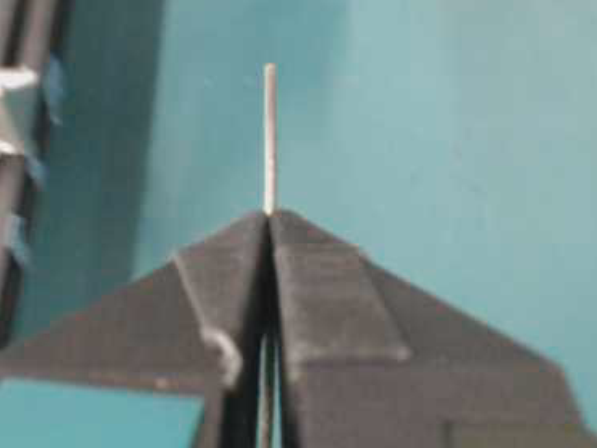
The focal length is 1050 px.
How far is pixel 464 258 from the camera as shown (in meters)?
0.32

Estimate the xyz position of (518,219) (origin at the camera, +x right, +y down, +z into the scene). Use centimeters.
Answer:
(6.8, -0.1, 32.6)

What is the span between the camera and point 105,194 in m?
0.33

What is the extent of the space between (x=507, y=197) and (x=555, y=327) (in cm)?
4.6

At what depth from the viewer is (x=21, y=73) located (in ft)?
0.98

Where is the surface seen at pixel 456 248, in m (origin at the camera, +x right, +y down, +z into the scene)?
(0.048, 0.008, 0.321)

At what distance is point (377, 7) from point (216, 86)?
66 millimetres

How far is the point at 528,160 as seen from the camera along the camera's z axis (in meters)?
0.34

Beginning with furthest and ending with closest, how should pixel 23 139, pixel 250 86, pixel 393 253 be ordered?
pixel 250 86 > pixel 393 253 > pixel 23 139

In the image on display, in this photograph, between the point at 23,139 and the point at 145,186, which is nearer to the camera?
the point at 23,139

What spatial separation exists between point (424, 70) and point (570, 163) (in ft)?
0.19

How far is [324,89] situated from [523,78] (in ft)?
0.22

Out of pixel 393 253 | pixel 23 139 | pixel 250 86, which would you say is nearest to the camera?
pixel 23 139

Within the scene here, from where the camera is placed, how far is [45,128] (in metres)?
0.31

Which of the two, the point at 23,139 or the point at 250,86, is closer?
the point at 23,139

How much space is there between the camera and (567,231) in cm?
32.4

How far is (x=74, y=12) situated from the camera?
0.37m

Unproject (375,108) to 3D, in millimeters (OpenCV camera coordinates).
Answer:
(26, -38, 349)

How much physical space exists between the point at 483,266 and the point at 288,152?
73 mm

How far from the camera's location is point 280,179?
0.34m

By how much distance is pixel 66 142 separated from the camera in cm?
34.3

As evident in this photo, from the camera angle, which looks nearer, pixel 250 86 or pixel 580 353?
pixel 580 353

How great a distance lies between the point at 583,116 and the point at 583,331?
0.257ft
